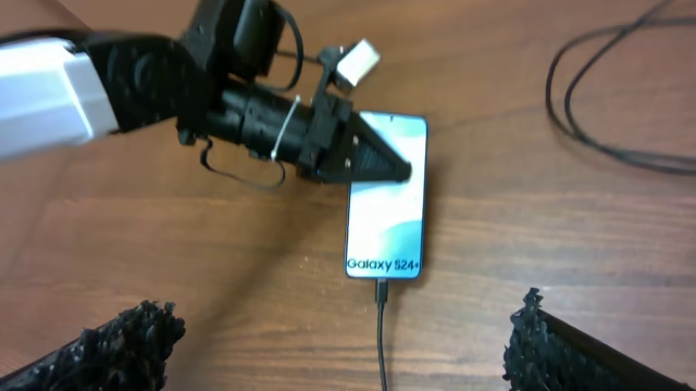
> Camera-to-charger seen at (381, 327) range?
Close to 35.1 cm.
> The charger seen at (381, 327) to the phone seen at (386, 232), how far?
I get 9.8 cm.
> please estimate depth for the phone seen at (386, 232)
The phone seen at (386, 232) sits about 33.3 cm away.
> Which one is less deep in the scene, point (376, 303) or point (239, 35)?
It's point (239, 35).
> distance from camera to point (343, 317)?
38.4 cm from the camera.
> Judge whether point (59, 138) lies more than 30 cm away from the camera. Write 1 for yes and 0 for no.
0
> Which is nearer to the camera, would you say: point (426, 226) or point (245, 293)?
Point (426, 226), by the look of it.
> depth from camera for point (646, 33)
Roughly 37.8 cm.
